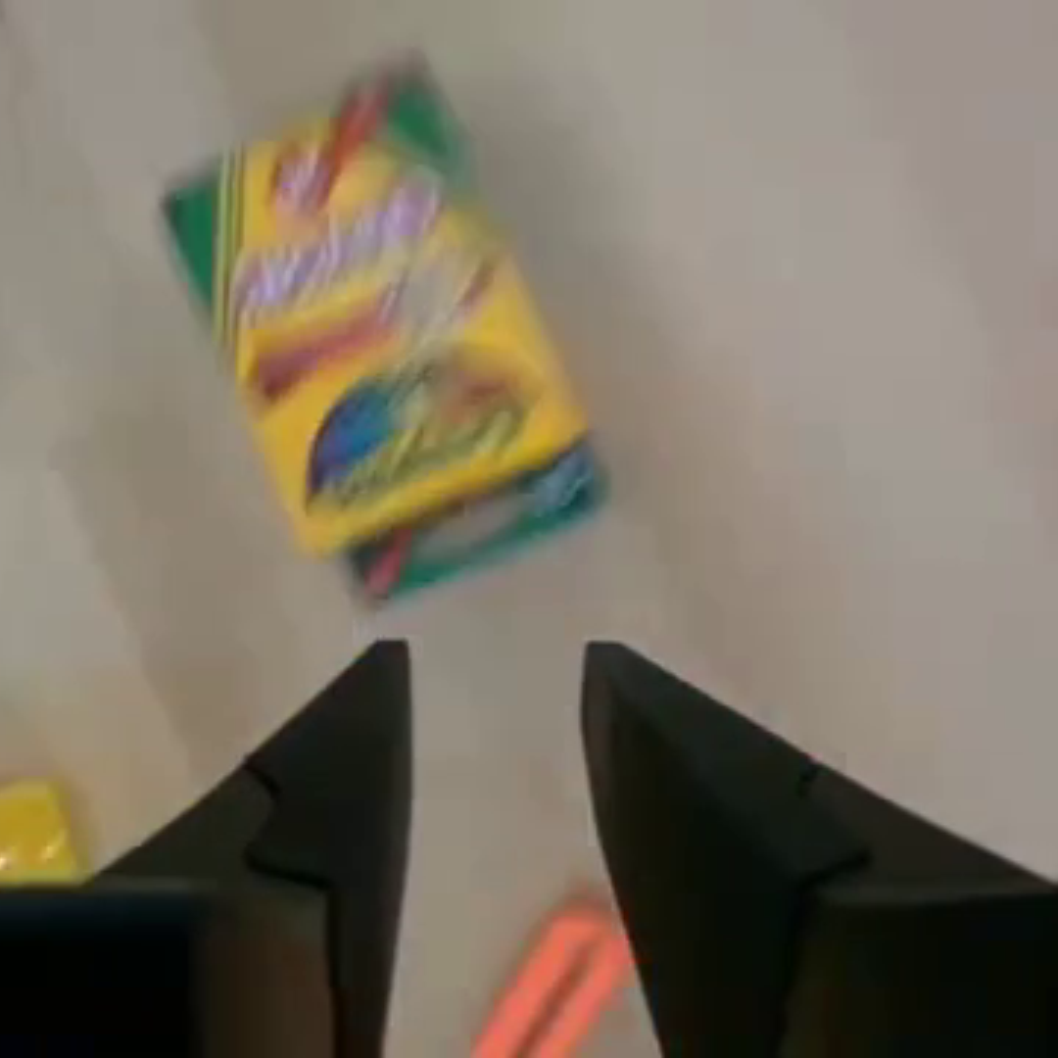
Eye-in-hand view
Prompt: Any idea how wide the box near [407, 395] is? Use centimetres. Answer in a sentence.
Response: Edge to edge, the box near [407, 395] spans 7.1 centimetres.

